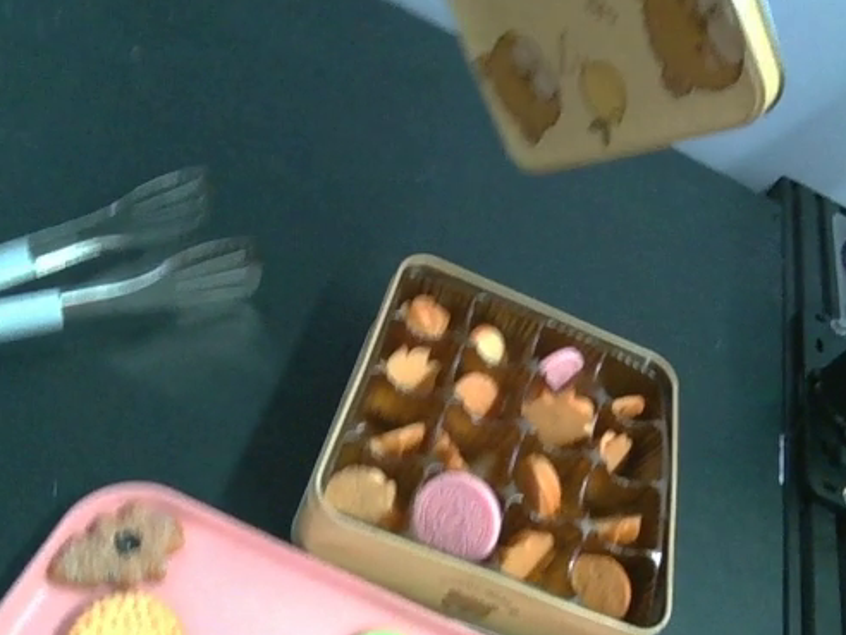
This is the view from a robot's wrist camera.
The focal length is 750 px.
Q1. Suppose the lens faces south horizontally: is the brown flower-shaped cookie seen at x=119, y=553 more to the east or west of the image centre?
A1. east

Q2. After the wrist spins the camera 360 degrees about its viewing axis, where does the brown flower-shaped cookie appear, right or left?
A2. left

